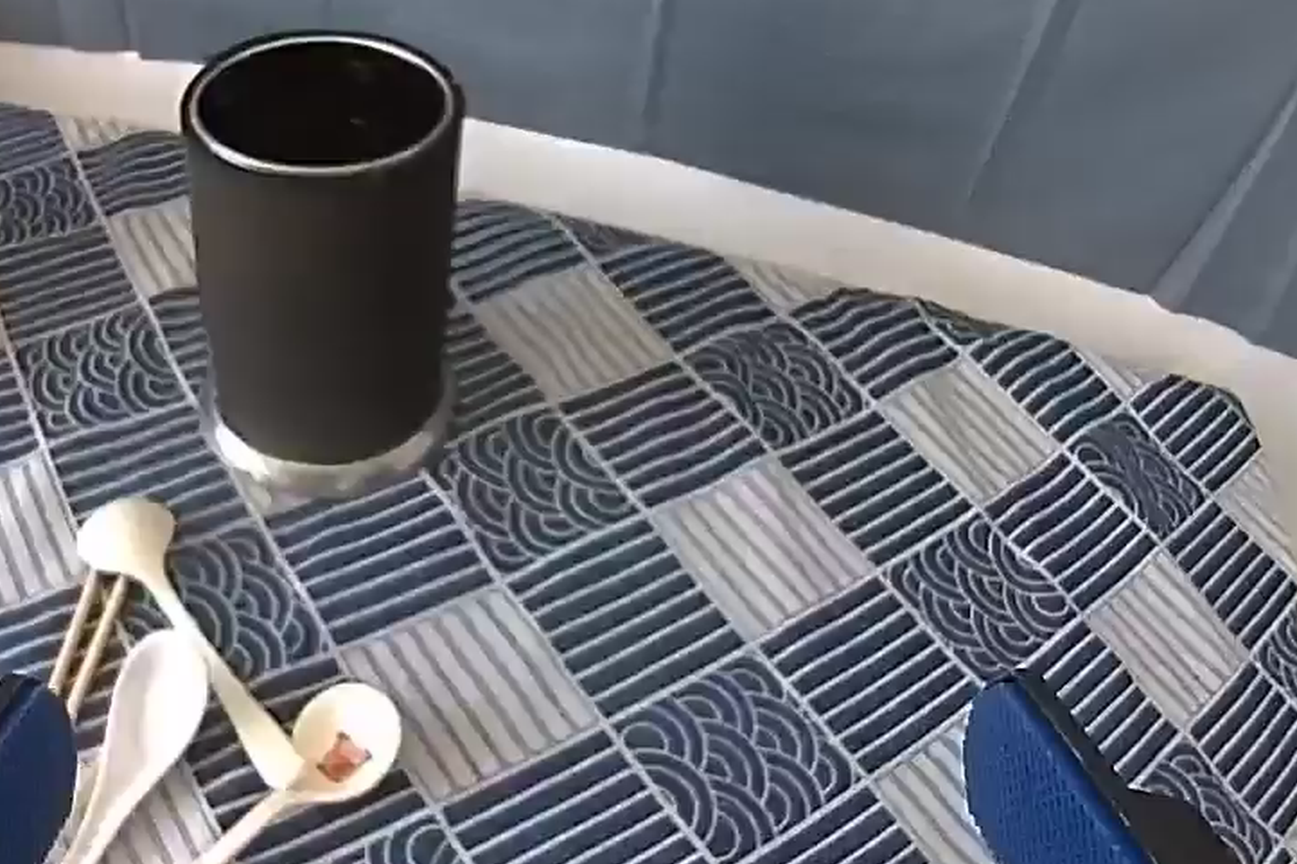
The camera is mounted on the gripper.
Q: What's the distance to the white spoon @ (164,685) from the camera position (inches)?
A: About 14.8 inches
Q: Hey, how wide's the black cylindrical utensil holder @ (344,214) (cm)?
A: About 9.6 centimetres
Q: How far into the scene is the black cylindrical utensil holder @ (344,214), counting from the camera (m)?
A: About 0.377 metres
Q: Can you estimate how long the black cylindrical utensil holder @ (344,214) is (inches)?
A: About 7.6 inches
